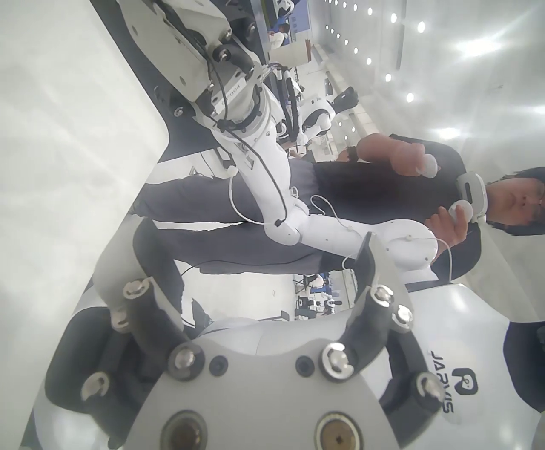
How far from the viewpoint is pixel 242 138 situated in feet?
0.865

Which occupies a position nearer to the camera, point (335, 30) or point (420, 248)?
point (420, 248)

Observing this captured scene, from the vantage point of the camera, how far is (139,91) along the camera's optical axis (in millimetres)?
419

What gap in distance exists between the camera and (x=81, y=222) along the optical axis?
0.912ft

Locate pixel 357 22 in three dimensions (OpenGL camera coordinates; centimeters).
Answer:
(243.1, 535.0, -496.9)

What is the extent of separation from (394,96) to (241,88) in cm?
631.3

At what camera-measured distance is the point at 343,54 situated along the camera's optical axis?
5.678m

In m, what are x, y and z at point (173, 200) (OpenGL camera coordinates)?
(-0.410, 0.110, -0.910)

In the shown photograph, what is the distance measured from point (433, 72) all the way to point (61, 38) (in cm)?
576.1

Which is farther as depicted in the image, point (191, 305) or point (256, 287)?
point (256, 287)

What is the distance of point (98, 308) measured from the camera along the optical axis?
613mm

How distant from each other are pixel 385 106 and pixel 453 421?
21.204 feet

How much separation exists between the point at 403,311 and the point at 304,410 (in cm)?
5.4

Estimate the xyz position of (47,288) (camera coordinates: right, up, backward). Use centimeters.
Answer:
(-26.3, -7.7, -22.7)

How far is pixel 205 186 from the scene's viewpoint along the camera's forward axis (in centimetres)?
88.3

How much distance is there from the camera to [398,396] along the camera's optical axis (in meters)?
0.062

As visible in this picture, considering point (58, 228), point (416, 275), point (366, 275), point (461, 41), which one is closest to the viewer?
point (366, 275)

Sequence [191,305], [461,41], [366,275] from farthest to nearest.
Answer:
[461,41] → [191,305] → [366,275]

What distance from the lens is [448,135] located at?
3886 millimetres

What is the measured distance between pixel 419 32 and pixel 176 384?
6216 millimetres

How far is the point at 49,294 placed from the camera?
0.229 m

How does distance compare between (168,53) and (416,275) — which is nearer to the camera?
(168,53)

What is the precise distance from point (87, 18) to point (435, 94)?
222.83 inches
